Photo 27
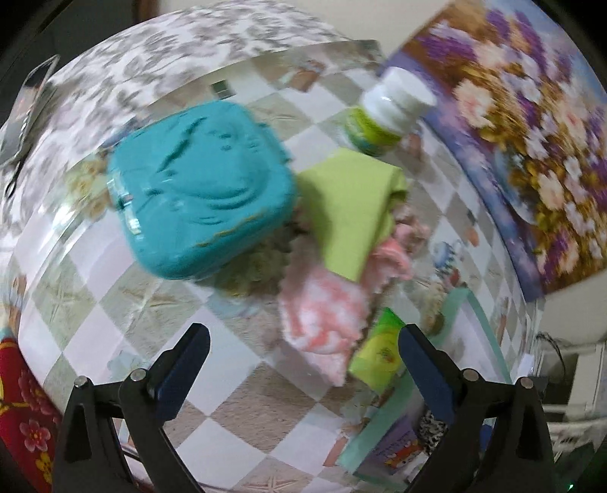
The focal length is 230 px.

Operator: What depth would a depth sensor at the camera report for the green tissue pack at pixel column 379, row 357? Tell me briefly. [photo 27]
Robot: Around 17.0 centimetres.
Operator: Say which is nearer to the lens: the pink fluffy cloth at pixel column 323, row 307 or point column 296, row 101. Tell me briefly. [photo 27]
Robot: It's the pink fluffy cloth at pixel column 323, row 307.
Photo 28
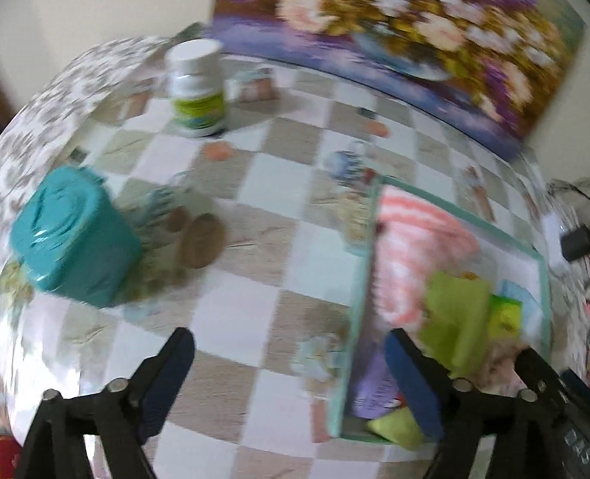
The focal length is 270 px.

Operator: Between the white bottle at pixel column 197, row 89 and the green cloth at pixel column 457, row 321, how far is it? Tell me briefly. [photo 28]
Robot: Looks like 29.0 centimetres.
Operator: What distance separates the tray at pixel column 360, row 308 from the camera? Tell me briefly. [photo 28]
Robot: Roughly 18.3 centimetres from the viewpoint.
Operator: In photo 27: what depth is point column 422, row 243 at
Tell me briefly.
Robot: Estimated at 20.0 centimetres.
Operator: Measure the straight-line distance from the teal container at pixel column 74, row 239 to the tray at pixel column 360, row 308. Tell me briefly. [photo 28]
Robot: It comes to 19.7 centimetres.
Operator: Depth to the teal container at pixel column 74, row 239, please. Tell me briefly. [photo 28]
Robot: Somewhere near 11.6 centimetres.
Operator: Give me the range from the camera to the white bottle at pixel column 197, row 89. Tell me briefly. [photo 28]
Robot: 20.7 centimetres or so.
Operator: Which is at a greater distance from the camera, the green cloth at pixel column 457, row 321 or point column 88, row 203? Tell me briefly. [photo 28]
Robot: I think the green cloth at pixel column 457, row 321.
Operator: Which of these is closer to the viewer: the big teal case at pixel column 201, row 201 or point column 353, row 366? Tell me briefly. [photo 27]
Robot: The big teal case at pixel column 201, row 201 is closer to the camera.
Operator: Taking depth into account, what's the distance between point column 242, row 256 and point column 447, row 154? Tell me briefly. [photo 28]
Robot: Approximately 31.6 centimetres.
